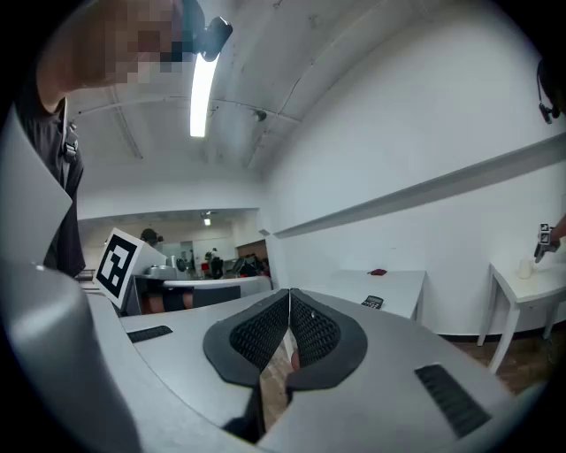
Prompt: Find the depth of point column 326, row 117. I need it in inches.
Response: In camera coordinates, point column 326, row 117 has a depth of 47.3in.

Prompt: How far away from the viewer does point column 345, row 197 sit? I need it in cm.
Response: The camera sees point column 345, row 197 at a depth of 116.3cm.

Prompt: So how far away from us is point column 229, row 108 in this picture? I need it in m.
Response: Point column 229, row 108 is at a depth of 1.248m.

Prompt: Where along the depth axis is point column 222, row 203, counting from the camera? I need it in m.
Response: The z-distance from the camera to point column 222, row 203 is 2.217m.

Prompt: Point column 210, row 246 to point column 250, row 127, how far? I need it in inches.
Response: The distance of point column 210, row 246 from point column 250, row 127 is about 182.6in.

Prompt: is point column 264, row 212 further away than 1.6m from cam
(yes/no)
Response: yes

